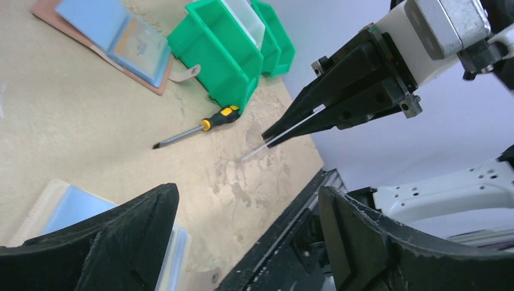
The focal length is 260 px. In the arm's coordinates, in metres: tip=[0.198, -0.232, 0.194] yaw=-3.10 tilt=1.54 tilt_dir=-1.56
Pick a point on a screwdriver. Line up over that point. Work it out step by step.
Screwdriver: pixel (227, 115)
Going straight down, the gripper lands at: (105, 256)
Offset right in the image ≈ 0.100 m
Offset up in the image ≈ 0.245 m
Image right, in the arm's axes = (cos(yaw), sin(yaw)) = (cos(-3.10), sin(-3.10)) = (-0.999, -0.042)
Image up, in the arm's axes = (-sin(yaw), cos(yaw)) = (0.042, -0.999)
Move = offset right × image right + offset up × image up = 0.100 × (-0.999, -0.042) + 0.245 × (0.042, -0.999) = (-0.090, -0.249) m
Goal = tip + move = (0.198, -0.232) + (-0.090, -0.249) = (0.108, -0.481) m
Distance to move = √((-0.090)² + (-0.249)²) = 0.265 m
Lined up to begin with (within 0.02 m)? 0.265 ≥ 0.02, so no
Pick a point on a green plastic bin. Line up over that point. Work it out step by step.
Green plastic bin: pixel (209, 42)
Going straight down, the gripper lands at: (105, 256)
Offset right in the image ≈ 0.011 m
Offset up in the image ≈ 0.305 m
Image right, in the arm's axes = (cos(yaw), sin(yaw)) = (cos(-3.10), sin(-3.10)) = (-0.999, -0.042)
Image up, in the arm's axes = (-sin(yaw), cos(yaw)) = (0.042, -0.999)
Move = offset right × image right + offset up × image up = 0.011 × (-0.999, -0.042) + 0.305 × (0.042, -0.999) = (0.002, -0.305) m
Goal = tip + move = (0.198, -0.232) + (0.002, -0.305) = (0.200, -0.537) m
Distance to move = √(0.002² + (-0.305)²) = 0.305 m
Lined up to begin with (within 0.02 m)? 0.305 ≥ 0.02, so no
